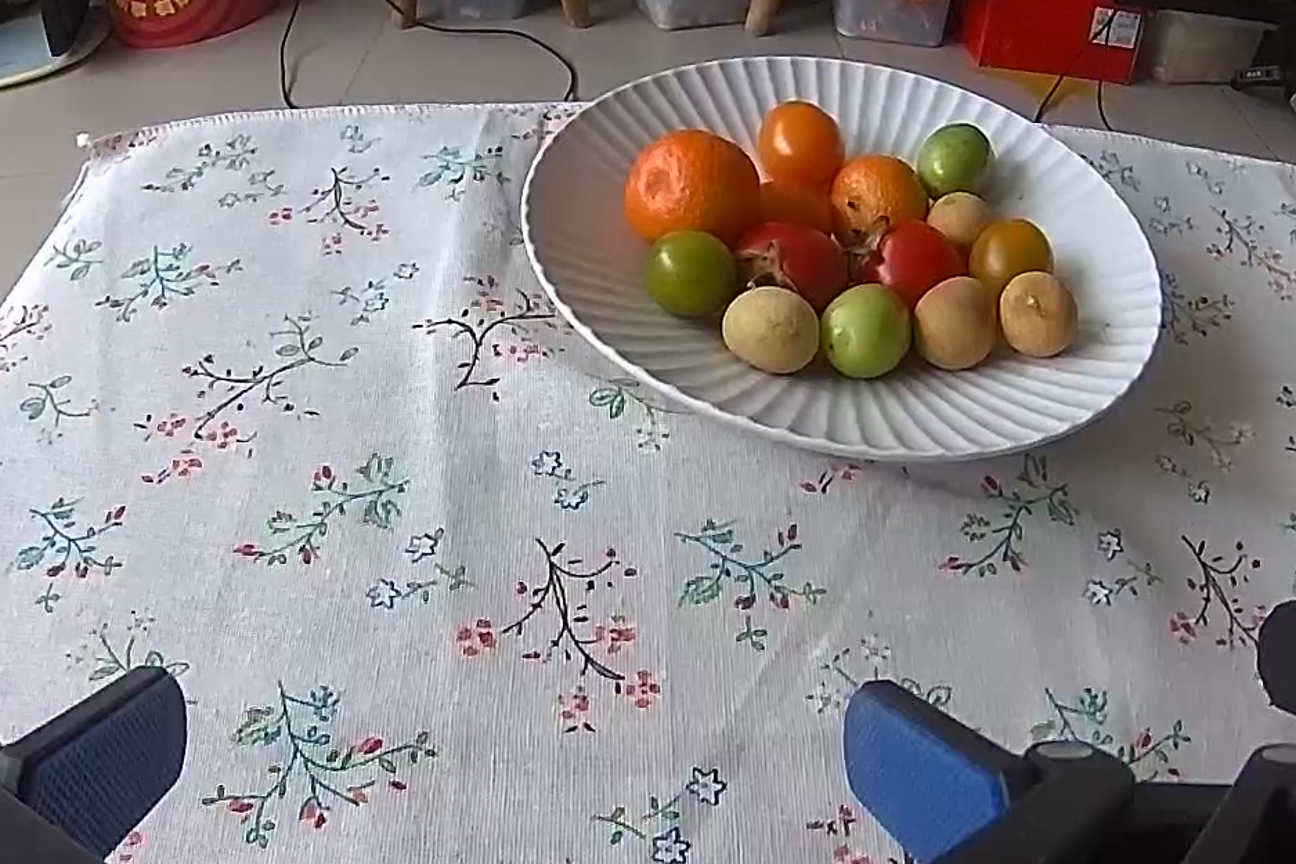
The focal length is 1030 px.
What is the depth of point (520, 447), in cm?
30.2
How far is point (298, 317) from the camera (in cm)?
34.8
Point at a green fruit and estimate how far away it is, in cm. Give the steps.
Pixel: (688, 270)
Endpoints: (645, 274), (736, 274)
Size in pixels = 736 - 645 = 91 px
Actual size ≈ 2.7 cm
Distance = focal length × actual size / size in pixels = 1030 × 2.7 / 91 = 30.6 cm
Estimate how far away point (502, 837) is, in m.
0.222
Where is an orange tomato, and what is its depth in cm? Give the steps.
Pixel: (688, 176)
Endpoints: (627, 185), (758, 185)
Size in pixels = 758 - 627 = 131 px
Actual size ≈ 4.0 cm
Distance = focal length × actual size / size in pixels = 1030 × 4.0 / 131 = 31.5 cm
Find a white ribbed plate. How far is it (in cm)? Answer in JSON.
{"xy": [1003, 407], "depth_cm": 26.0}
